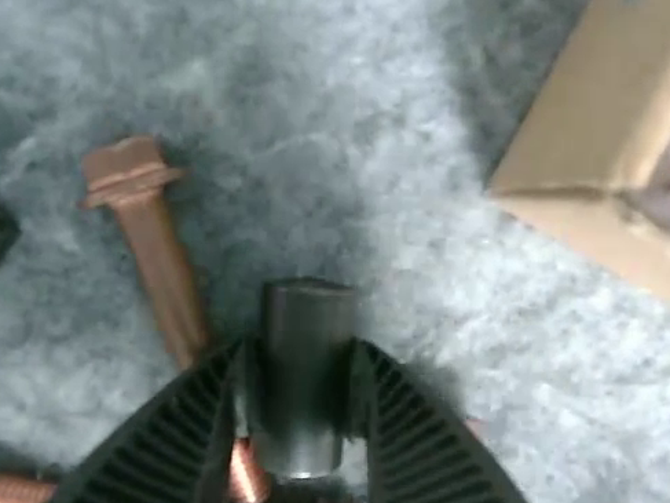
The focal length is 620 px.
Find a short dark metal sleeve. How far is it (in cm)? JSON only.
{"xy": [306, 327], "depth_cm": 11.0}
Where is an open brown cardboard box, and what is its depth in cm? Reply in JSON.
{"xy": [601, 119], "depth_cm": 9.3}
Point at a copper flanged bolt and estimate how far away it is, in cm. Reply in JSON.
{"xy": [150, 258], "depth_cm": 11.5}
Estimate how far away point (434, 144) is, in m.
0.125
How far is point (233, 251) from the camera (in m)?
0.123
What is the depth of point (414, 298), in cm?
12.6
